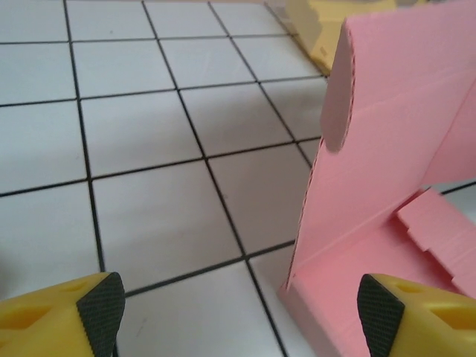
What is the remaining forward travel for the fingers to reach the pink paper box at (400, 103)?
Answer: ~74 mm
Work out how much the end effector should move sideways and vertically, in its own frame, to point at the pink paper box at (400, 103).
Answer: right: 77 mm, then up: 43 mm
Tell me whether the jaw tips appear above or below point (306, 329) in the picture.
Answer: above
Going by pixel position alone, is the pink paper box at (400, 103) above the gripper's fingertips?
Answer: yes
